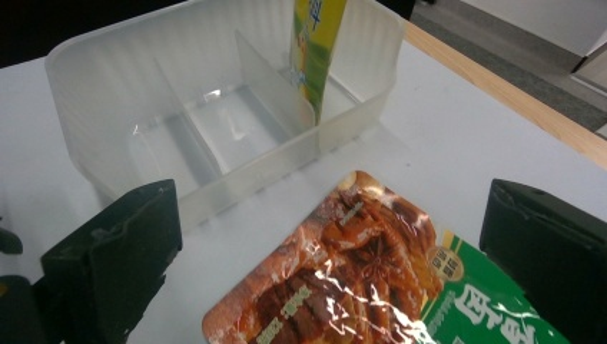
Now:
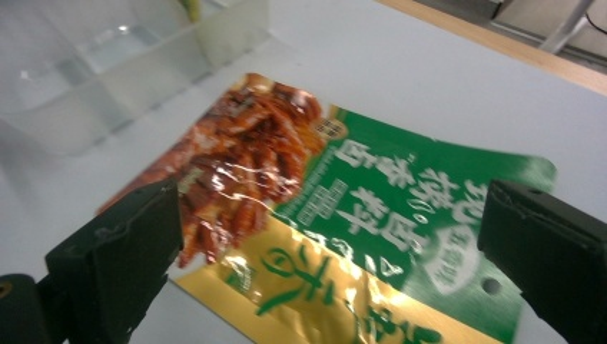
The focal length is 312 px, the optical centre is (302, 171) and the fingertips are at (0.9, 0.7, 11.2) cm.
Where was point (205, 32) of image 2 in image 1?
[325, 129]
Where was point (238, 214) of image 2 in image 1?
out of view
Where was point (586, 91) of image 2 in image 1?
out of view
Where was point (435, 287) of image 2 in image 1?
out of view
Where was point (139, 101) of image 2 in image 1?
[247, 187]
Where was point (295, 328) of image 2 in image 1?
out of view
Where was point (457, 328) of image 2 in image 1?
out of view
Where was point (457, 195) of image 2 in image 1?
out of view
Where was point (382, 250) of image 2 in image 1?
out of view
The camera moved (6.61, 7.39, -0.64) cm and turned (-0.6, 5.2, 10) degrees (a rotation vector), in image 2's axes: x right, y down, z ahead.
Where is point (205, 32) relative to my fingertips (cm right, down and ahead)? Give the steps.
Match in image 1: (325, 129)
Lens distortion: small
Without the rotation = (325, 129) rotated by (0.6, -5.2, -10) degrees = (289, 125)
Disparity in y = 125 − 32 = 93 px
Pixels from centre = 125 − 171 = -46 px
Depth = (focal length × move down − pixels from centre × move ahead) ÷ disparity = (312 × 7.39 − (-46) × (-0.64)) ÷ 93 = (2305.68 − 29.44) ÷ 93 = 2276.24 ÷ 93 = 24.5 cm
Right of the camera = (x − centre x) × depth ÷ focal length = (205 − 302) × 24.5 ÷ 312 = -7.6 cm
Down from the camera = (y − centre y) × depth ÷ focal length = (32 − 171) × 24.5 ÷ 312 = -10.9 cm
Offset = (right, down, depth) − fingertips = (-7.6, -10.9, 24.5) − (0.9, 0.7, 11.2) = (-8.5, -11.6, 13.3) cm
Between the fingers? no
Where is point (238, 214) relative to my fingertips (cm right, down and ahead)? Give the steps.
Match in image 1: out of view, so can't triangulate
Estimated depth ≈ 18.5 cm
Right of the camera = (x − centre x) × depth ÷ focal length = (238 − 302) × 18.5 ÷ 312 = -3.8 cm
Down from the camera = (y − centre y) × depth ÷ focal length = (214 − 171) × 18.5 ÷ 312 = 2.5 cm
Offset = (right, down, depth) − fingertips = (-3.8, 2.5, 18.5) − (0.9, 0.7, 11.2) = (-4.7, 1.8, 7.3) cm
Between the fingers? no
